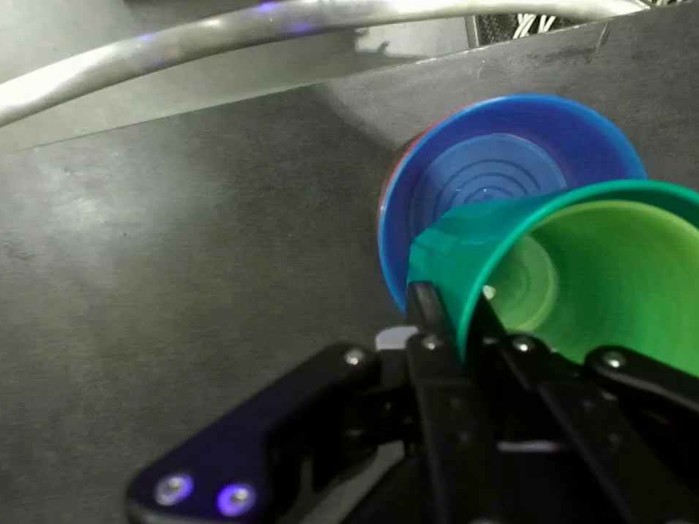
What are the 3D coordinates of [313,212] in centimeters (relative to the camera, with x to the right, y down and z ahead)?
(-1.9, -2.6, 28.7)

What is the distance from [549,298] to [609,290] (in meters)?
0.032

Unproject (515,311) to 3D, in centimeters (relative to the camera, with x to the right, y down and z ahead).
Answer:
(7.4, 2.2, 23.9)

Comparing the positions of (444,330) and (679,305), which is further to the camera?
(679,305)

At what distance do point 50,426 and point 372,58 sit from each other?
93.0 centimetres

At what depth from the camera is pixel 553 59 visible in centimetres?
26.6

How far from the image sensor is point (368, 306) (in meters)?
0.299

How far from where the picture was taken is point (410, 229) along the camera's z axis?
0.259m

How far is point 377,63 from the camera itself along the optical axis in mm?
1071

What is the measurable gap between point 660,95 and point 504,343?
21.3 centimetres

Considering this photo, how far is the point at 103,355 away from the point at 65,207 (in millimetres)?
86

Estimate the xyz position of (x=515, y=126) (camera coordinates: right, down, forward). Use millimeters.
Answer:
(76, -62, 242)

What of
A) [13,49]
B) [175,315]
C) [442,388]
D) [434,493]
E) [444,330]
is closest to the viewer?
[434,493]

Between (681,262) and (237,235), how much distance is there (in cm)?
20.6

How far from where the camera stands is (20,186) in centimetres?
28.4

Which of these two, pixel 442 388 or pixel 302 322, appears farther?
pixel 302 322

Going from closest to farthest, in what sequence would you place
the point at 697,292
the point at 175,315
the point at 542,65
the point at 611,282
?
1. the point at 697,292
2. the point at 611,282
3. the point at 542,65
4. the point at 175,315

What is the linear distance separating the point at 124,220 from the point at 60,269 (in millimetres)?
47

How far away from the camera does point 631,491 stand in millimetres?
74

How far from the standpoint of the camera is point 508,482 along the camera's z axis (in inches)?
3.00

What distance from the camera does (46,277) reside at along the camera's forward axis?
0.297 metres

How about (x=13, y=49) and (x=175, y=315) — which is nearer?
(x=175, y=315)

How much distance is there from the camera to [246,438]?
0.305ft
